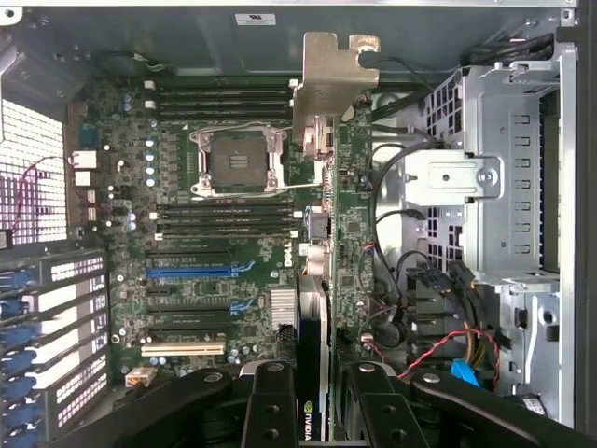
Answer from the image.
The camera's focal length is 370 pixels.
Estimate the distance between the camera and the spot at <363, 328>. (in centimetres) Format: JSON
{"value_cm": 39.8}
So how far away from us is the metal drive cage at <504, 187> in this picture? (in centimetres) Format: JSON
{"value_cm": 32.0}
How far is the green motherboard at <187, 234> from me, looking through this camera? (in centimetres) Format: JSON
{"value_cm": 38.9}
